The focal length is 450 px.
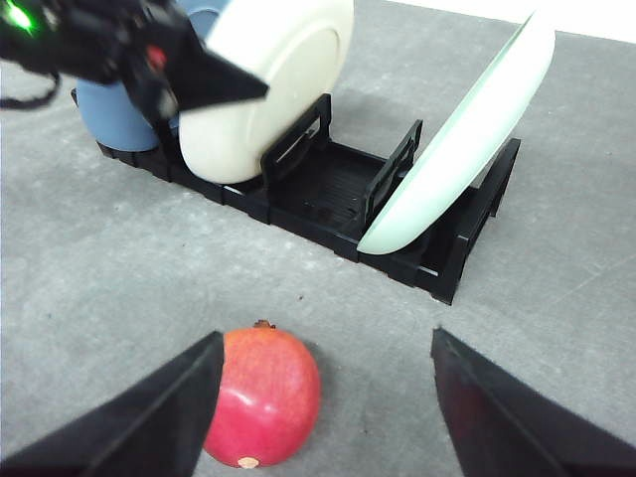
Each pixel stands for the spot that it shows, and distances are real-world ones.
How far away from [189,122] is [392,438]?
254mm

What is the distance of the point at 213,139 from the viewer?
12.80 inches

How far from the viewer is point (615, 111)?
496 mm

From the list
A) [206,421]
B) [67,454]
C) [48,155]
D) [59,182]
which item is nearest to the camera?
[67,454]

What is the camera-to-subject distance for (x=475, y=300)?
1.161 ft

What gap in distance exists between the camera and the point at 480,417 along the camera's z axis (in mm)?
93

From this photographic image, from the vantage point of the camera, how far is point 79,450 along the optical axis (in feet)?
0.232

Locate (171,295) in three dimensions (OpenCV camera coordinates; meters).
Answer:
(-0.128, 0.048, 0.372)

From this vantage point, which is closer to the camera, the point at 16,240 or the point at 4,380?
the point at 4,380

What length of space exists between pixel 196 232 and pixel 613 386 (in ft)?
1.150

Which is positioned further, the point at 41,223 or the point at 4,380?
the point at 41,223

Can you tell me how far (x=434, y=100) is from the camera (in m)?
0.530

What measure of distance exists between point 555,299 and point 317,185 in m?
0.230

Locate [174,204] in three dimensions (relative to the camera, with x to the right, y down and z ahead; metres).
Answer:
(-0.149, -0.032, 0.442)

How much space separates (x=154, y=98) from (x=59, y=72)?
0.061 metres

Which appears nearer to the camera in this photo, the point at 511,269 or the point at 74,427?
the point at 74,427

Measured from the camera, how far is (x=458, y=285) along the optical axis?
14.31 inches

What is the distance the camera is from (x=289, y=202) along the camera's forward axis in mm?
430

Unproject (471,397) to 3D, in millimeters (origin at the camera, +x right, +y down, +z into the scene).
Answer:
(31, 34, 96)

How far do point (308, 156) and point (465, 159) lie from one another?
23.6 cm

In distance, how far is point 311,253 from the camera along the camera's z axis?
1.291 feet

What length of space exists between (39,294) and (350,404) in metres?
0.276

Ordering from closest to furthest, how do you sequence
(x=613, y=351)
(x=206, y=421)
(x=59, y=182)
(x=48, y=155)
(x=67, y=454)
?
(x=67, y=454), (x=206, y=421), (x=613, y=351), (x=59, y=182), (x=48, y=155)
